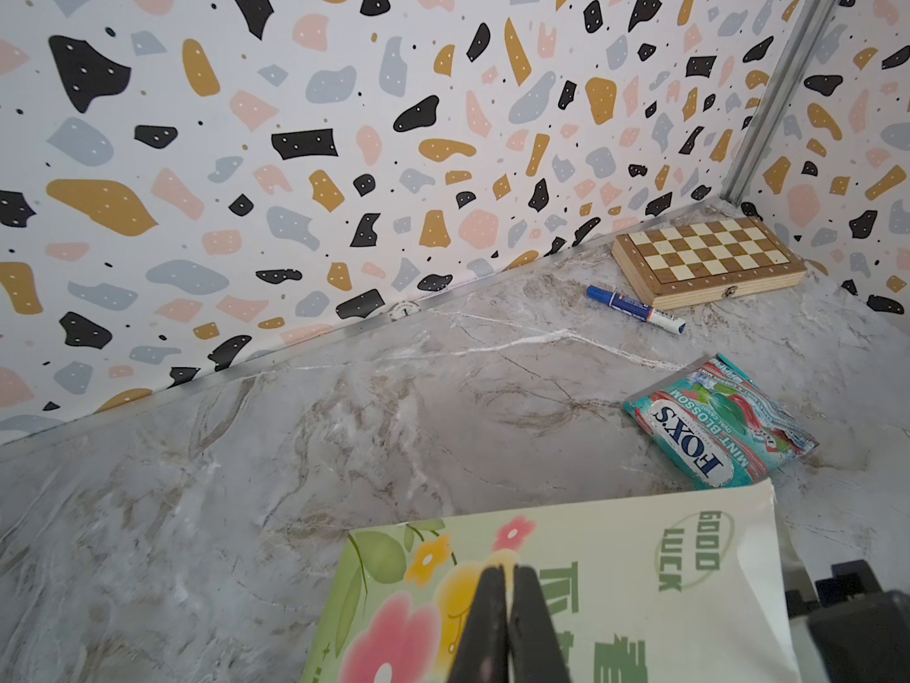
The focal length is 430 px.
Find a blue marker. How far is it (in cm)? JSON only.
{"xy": [605, 296], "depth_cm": 55.9}
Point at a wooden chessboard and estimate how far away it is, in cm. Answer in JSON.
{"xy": [689, 264], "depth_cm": 58.2}
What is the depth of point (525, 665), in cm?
6.8
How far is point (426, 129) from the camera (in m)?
0.434
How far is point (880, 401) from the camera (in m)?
0.501
